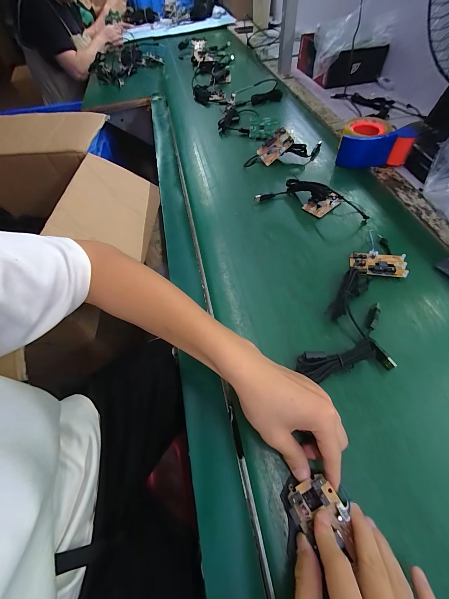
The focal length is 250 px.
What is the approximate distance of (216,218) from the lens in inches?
20.66

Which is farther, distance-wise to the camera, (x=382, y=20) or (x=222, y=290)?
(x=382, y=20)

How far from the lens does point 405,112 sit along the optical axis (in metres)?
0.747

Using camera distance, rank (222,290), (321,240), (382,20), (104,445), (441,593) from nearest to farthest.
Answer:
(441,593)
(222,290)
(321,240)
(104,445)
(382,20)

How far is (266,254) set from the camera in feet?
1.450

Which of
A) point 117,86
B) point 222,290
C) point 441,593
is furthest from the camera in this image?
point 117,86

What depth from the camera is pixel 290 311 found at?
1.243ft

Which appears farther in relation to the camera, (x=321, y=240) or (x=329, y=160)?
(x=329, y=160)

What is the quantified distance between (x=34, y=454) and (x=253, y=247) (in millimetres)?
408

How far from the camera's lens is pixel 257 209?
525mm

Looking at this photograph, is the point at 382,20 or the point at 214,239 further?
the point at 382,20

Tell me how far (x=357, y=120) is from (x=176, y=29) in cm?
167.3

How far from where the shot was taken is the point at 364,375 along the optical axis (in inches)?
12.60

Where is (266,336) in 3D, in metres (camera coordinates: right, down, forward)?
(0.058, 0.052, 0.354)

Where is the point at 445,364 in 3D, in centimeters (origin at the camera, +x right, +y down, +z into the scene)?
(28.9, 8.5, 32.9)

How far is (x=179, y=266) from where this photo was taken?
0.435 meters

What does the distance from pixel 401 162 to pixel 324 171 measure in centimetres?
16.4

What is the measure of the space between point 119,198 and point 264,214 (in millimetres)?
322

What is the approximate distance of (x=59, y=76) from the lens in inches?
47.31

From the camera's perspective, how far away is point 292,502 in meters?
0.240

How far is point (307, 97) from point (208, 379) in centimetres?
95.9

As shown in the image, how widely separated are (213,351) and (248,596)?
0.209 m

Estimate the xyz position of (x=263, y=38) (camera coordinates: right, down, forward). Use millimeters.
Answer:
(194, -1291, 1247)
